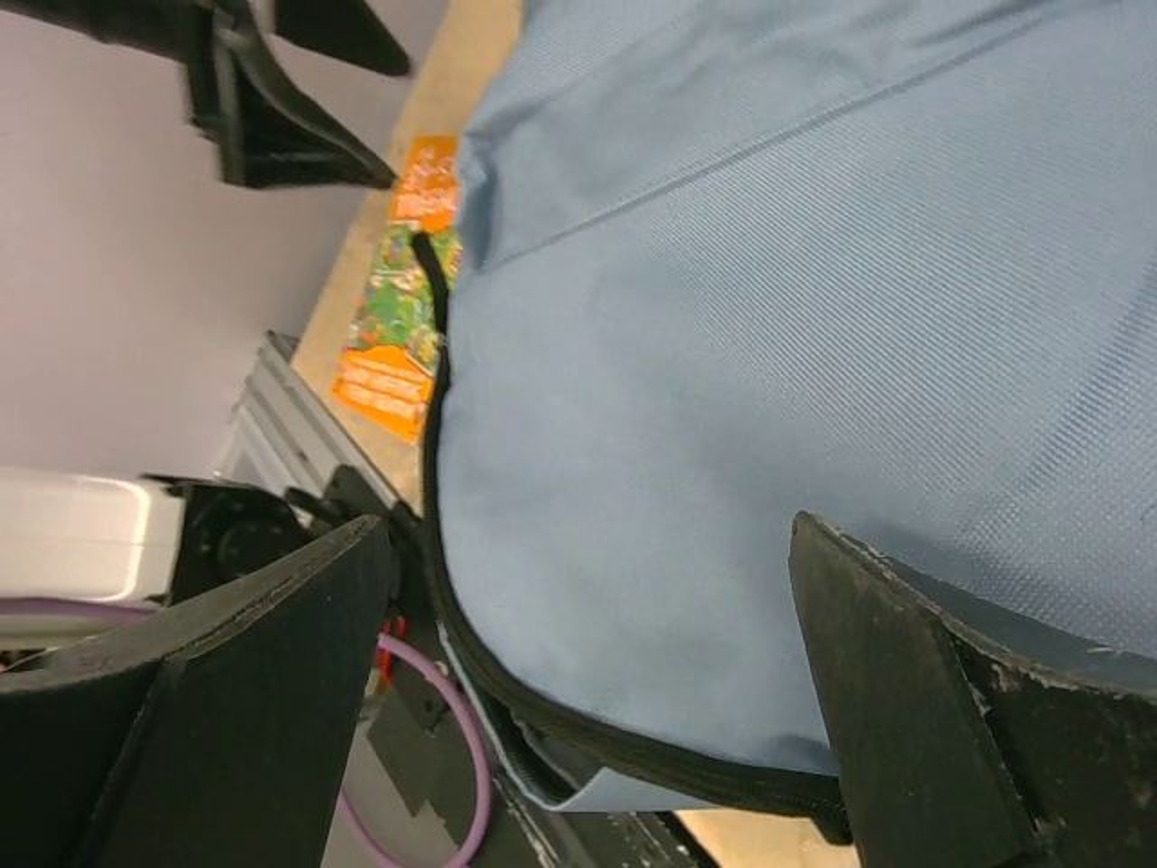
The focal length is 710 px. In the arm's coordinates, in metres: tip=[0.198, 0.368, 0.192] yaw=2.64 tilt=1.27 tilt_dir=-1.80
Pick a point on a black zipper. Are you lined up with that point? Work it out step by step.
Black zipper: pixel (798, 794)
Spot straight below the gripper: (738, 562)
Error right in the image ≈ 0.017 m
Error up in the image ≈ -0.057 m
Image right, in the arm's axes = (cos(yaw), sin(yaw)) = (cos(2.64), sin(2.64)) = (-0.877, 0.481)
Image up, in the arm's axes = (-sin(yaw), cos(yaw)) = (-0.481, -0.877)
Move = error right × image right + error up × image up = 0.017 × (-0.877, 0.481) + (-0.057) × (-0.481, -0.877) = (0.013, 0.058) m
Target = tip + move = (0.198, 0.368) + (0.013, 0.058) = (0.211, 0.426) m
Length of the move = √(0.013² + 0.058²) = 0.059 m
Lined up (within 0.02 m)? 0.059 ≥ 0.02, so no
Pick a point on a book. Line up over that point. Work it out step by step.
Book: pixel (387, 366)
Spot straight below the gripper: (738, 562)
Error right in the image ≈ -0.292 m
Error up in the image ≈ 0.160 m
Image right, in the arm's axes = (cos(yaw), sin(yaw)) = (cos(2.64), sin(2.64)) = (-0.877, 0.481)
Image up, in the arm's axes = (-sin(yaw), cos(yaw)) = (-0.481, -0.877)
Move = error right × image right + error up × image up = -0.292 × (-0.877, 0.481) + 0.160 × (-0.481, -0.877) = (0.179, -0.281) m
Target = tip + move = (0.198, 0.368) + (0.179, -0.281) = (0.377, 0.087) m
Length of the move = √(0.179² + (-0.281)²) = 0.333 m
Lined up before moving (within 0.02 m)? 0.333 ≥ 0.02, so no
